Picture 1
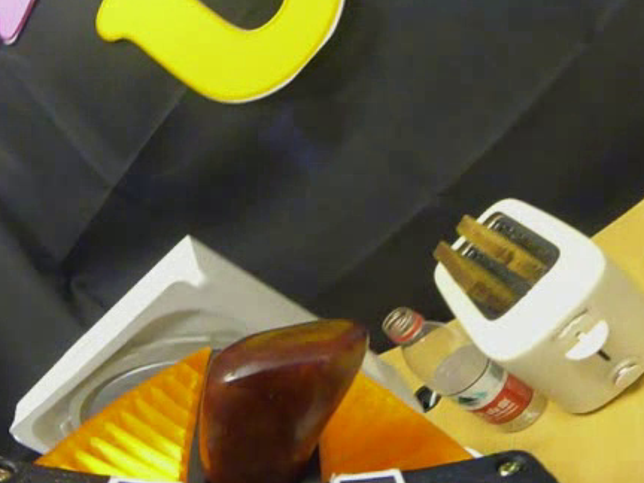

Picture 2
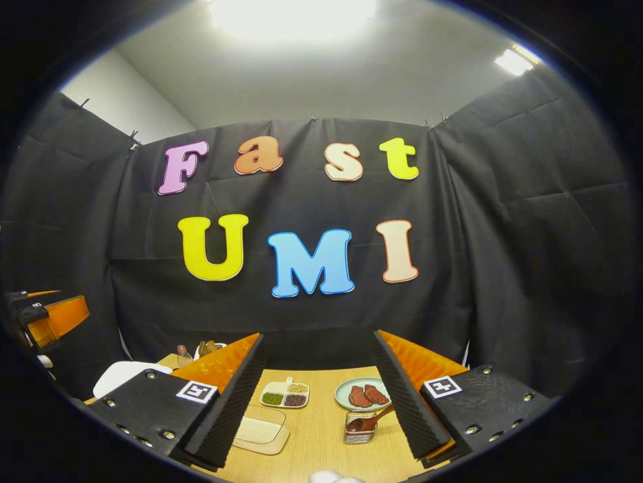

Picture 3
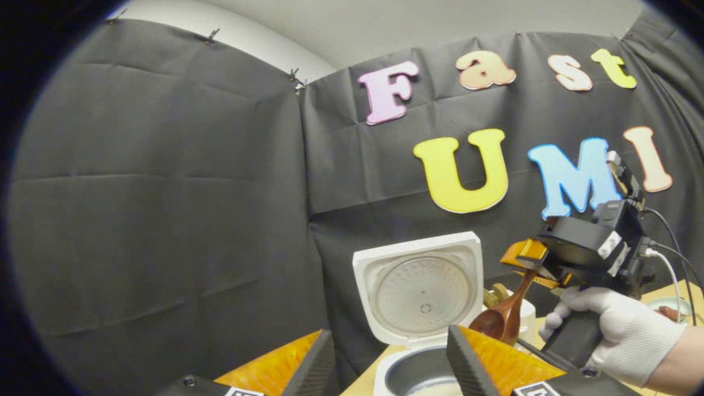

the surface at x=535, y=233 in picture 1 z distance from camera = 16in
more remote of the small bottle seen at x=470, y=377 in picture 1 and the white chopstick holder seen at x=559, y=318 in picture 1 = the small bottle
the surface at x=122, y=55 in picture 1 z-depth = 25in
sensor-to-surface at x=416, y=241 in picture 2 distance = 37in
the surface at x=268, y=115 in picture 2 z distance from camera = 86in
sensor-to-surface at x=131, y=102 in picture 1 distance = 26in
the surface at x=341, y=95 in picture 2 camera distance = 73in
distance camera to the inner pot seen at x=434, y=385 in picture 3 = 15in
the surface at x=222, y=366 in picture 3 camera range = 22in
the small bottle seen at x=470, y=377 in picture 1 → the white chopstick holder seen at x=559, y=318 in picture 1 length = 4in
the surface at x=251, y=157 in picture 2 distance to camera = 37in
